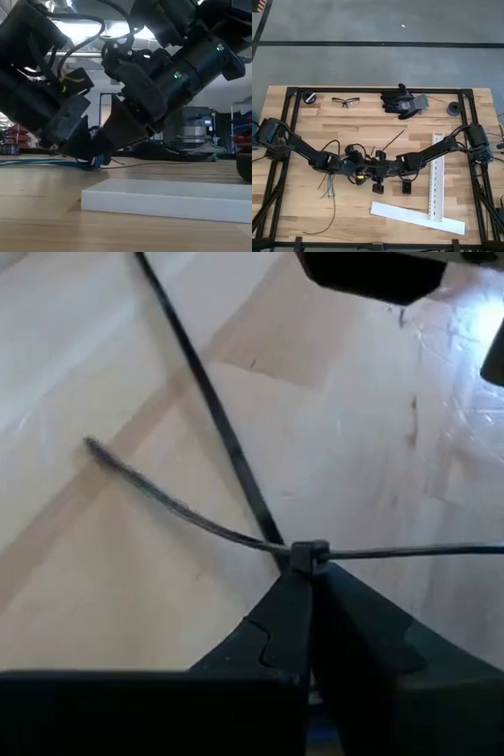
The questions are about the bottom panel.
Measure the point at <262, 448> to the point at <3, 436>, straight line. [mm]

80

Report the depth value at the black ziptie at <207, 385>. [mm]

156

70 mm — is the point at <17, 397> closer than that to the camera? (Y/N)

N

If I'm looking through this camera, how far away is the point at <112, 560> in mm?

116

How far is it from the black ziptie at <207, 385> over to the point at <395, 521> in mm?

78

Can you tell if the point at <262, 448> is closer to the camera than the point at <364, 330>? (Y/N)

Y

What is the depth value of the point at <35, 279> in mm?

192

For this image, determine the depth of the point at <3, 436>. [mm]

140

